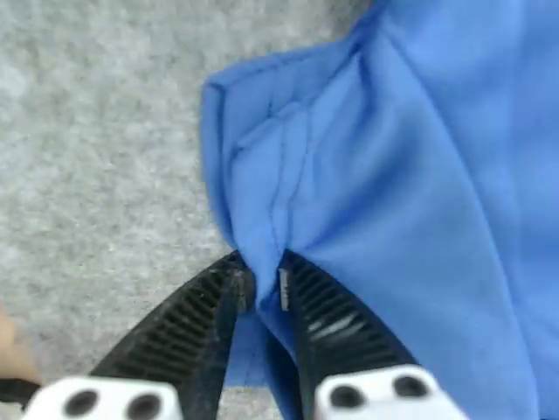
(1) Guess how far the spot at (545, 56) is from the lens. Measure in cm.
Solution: 9.6 cm, roughly.
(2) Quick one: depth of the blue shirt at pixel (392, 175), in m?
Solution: About 0.107 m.
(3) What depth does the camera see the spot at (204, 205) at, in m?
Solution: The camera is 0.111 m from the spot at (204, 205).
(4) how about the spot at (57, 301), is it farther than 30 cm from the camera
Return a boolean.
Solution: False
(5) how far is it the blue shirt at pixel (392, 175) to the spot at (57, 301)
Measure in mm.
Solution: They're about 108 mm apart.
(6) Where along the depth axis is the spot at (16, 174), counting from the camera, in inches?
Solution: 4.1 in, roughly.
